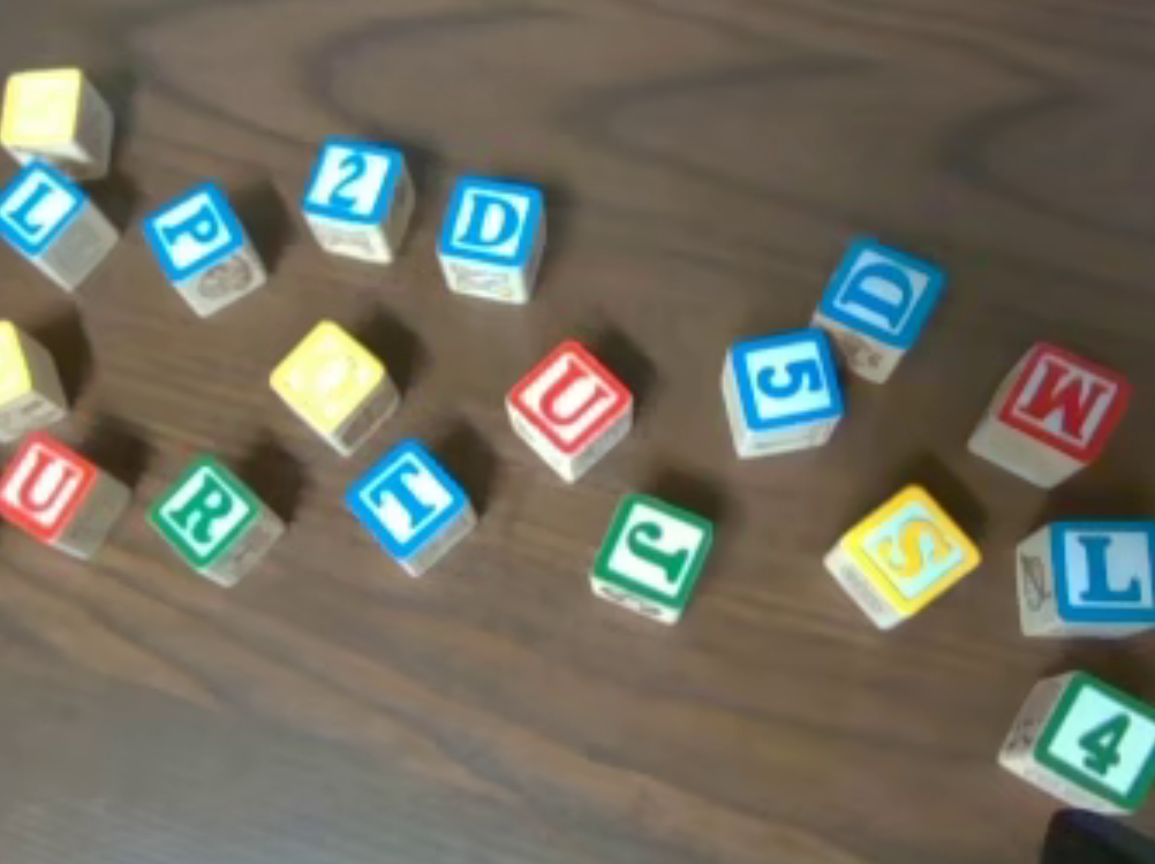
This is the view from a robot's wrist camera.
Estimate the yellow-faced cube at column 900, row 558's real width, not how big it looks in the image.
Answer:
around 1.4 inches
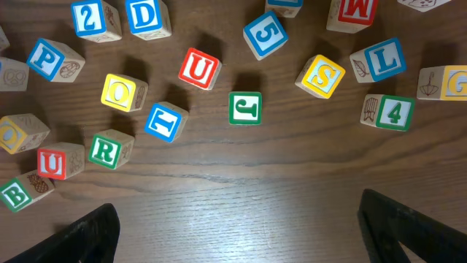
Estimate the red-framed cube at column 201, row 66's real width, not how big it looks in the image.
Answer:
around 1.3 inches
